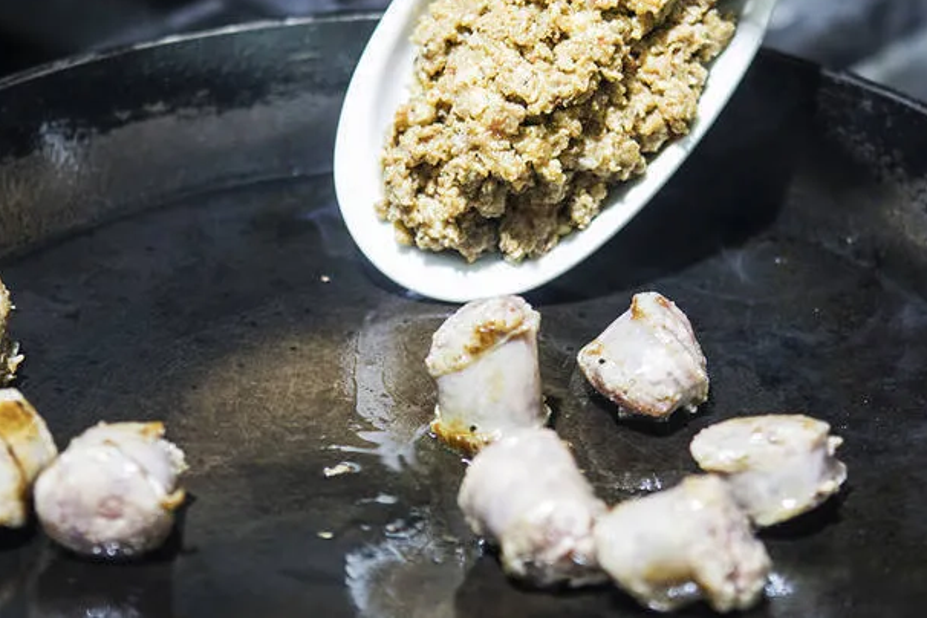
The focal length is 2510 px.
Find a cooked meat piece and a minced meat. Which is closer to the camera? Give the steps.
Cooked meat piece: pixel (771, 464), depth ≈ 67.4 cm
Minced meat: pixel (560, 65), depth ≈ 75.1 cm
Compare the depths: 67.4 < 75.1
Closer to the camera: cooked meat piece
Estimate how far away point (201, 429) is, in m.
0.72
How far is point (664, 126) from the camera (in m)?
0.77
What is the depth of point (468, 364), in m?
0.70
